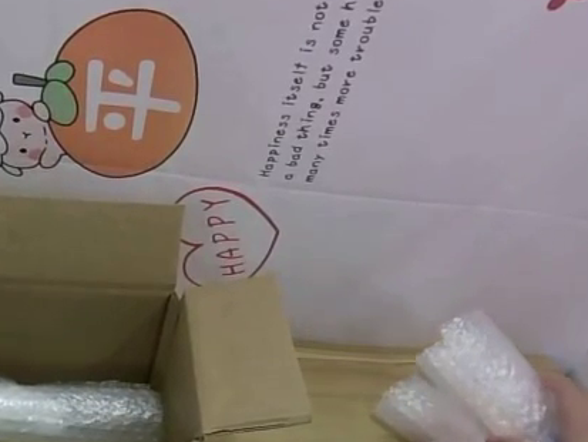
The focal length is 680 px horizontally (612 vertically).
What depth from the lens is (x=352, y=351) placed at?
0.82m

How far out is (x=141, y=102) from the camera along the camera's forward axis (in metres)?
0.58

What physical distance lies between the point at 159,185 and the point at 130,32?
0.15 m

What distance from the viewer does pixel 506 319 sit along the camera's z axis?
0.82 meters

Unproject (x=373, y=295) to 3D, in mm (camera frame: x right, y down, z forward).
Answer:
(82, 91, 774)

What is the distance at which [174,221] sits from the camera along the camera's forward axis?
1.674 ft

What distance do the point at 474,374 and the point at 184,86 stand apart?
0.35 meters

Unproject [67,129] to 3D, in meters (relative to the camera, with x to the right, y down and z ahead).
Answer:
(-0.194, -0.091, 0.579)

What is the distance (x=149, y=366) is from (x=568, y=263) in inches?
17.92

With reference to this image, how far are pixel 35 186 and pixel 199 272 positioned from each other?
197mm

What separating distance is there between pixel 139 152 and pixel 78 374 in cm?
22.8

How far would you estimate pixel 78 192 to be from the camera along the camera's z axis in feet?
2.02

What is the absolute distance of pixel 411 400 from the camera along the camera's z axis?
715 millimetres

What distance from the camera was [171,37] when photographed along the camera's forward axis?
21.90 inches

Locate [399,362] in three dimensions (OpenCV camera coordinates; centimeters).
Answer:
(11.5, 17.8, 80.2)

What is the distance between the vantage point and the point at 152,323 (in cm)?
55.2

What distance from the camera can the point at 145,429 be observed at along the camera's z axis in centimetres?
49.7
